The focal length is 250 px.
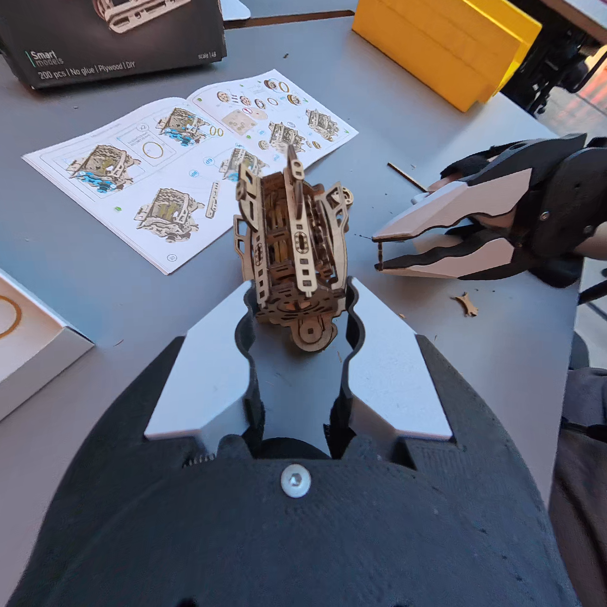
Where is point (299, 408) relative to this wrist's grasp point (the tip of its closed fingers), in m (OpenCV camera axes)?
(-0.002, 0.084, 0.016)

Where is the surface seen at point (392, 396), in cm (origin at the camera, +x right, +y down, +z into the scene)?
(2.5, 2.6, 7.0)

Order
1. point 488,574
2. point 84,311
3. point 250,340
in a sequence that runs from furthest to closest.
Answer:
point 84,311 → point 250,340 → point 488,574

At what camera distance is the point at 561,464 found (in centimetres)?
23.0

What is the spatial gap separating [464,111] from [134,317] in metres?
0.602

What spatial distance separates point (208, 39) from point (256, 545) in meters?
0.407

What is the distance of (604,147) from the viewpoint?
0.527ft

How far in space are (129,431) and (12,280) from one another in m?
0.137

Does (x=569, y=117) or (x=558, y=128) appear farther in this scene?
(x=569, y=117)

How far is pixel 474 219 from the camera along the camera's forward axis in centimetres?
21.6

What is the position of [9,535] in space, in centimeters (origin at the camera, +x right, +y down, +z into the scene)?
(-12.8, 10.1, 11.1)

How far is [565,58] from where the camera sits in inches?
57.56

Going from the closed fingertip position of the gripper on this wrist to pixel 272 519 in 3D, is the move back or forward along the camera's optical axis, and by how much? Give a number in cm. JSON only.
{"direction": "back", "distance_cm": 10.8}

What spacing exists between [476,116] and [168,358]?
64.1cm

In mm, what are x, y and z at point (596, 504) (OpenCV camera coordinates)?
(239, 164, 208)

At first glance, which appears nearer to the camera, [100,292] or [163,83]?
[100,292]

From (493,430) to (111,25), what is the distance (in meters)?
0.371

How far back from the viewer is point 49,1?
0.185m

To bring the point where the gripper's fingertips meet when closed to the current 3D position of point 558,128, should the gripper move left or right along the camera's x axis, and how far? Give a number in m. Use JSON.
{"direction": "right", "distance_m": 2.868}

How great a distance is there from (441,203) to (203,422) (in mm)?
183

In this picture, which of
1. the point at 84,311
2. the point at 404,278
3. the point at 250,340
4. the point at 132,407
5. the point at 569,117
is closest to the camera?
the point at 132,407

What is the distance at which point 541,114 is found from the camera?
2.986 meters

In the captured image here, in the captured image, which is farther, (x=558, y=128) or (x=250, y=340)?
(x=558, y=128)

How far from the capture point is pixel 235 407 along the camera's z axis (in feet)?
0.225

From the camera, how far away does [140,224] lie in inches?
7.51

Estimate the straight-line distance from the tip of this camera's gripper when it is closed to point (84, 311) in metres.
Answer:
0.135

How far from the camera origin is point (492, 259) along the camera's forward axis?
194mm
